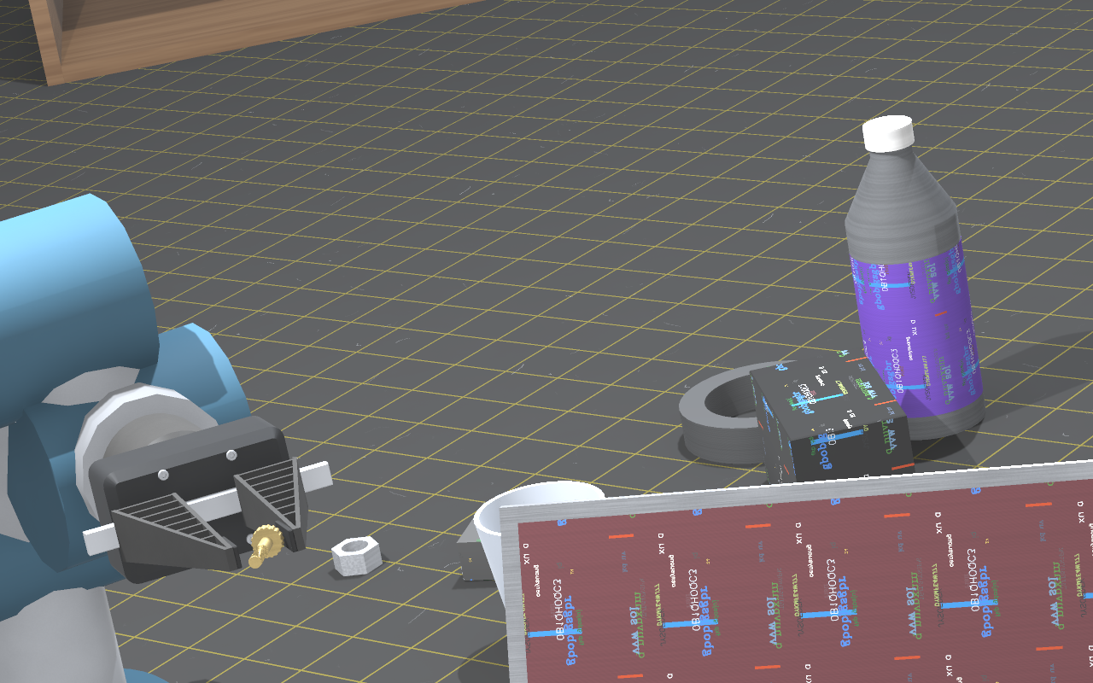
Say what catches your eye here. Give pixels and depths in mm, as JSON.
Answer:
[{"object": "bottle", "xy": [914, 286], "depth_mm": 2420}, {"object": "box", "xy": [829, 420], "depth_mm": 2318}]

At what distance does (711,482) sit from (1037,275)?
356 mm

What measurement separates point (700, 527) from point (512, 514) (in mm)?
93

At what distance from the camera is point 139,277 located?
79.01 inches

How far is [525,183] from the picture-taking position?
3.070 metres

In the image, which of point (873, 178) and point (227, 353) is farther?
point (227, 353)

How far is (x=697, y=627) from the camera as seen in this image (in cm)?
190.1

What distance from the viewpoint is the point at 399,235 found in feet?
9.858

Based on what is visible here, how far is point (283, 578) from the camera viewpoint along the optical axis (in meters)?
2.426

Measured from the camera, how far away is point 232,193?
3175 mm

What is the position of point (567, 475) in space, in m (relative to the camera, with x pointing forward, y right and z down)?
(2.501, 0.013, 0.084)

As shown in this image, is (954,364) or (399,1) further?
(399,1)

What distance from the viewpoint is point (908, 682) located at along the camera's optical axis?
187.3 cm

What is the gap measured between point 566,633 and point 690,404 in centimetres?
60.9

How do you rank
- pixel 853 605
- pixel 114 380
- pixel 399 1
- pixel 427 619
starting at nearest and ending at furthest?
1. pixel 853 605
2. pixel 114 380
3. pixel 427 619
4. pixel 399 1

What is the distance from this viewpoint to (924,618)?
1873mm

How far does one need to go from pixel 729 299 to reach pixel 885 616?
88.7cm

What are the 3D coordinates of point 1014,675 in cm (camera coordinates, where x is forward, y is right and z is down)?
(186.0, 21.8, 15.5)
